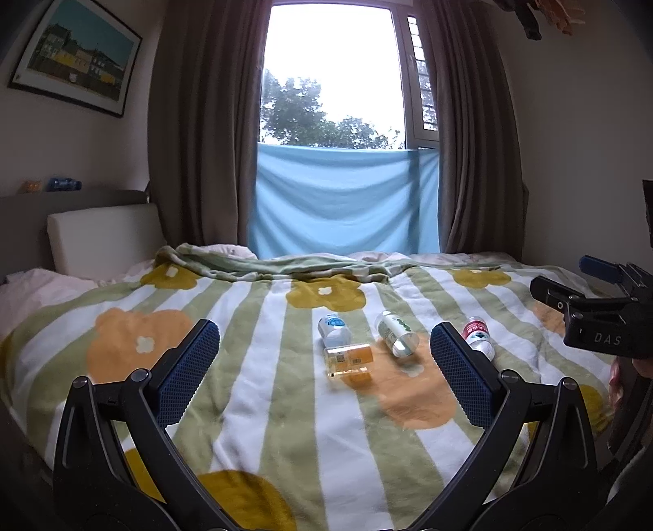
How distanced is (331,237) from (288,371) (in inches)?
33.62

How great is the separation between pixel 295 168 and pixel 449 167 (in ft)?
2.467

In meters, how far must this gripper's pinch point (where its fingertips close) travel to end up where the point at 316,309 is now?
0.560

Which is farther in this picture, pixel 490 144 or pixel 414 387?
pixel 490 144

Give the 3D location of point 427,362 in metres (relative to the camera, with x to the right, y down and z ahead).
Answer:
(0.203, 0.214, 0.439)

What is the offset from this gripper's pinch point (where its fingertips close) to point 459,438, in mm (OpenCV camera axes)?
(191, 227, 119)

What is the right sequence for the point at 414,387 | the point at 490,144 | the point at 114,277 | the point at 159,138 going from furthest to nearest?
the point at 490,144, the point at 159,138, the point at 114,277, the point at 414,387

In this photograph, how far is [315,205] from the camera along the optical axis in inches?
47.12

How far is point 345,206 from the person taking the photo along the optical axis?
1217 mm

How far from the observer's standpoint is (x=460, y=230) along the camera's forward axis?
1125 mm

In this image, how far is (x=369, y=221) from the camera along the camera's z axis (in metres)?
1.256

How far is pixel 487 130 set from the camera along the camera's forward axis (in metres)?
1.030

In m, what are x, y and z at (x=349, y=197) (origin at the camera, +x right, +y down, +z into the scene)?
(0.118, -0.280, 1.206)

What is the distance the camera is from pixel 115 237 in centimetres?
71.2

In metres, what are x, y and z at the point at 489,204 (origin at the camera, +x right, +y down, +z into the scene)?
(0.877, -0.270, 1.124)

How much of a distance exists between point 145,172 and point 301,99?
0.865 metres

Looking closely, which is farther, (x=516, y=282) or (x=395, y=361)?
(x=516, y=282)

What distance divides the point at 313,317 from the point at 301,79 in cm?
116.6

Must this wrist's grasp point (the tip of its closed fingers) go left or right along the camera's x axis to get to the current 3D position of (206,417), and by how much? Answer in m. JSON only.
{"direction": "left", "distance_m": 0.190}

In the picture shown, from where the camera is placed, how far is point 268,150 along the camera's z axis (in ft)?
3.665

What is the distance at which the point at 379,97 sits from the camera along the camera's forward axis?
1.153m

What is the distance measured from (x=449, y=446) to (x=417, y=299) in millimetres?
494

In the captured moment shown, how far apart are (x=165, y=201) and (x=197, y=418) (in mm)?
994

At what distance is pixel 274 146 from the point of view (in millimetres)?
1116

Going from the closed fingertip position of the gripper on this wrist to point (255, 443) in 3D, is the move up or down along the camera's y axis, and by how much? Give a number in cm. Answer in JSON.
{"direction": "down", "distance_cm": 23.4}

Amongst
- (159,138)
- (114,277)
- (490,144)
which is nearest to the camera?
(114,277)

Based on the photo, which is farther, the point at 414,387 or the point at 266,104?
the point at 266,104
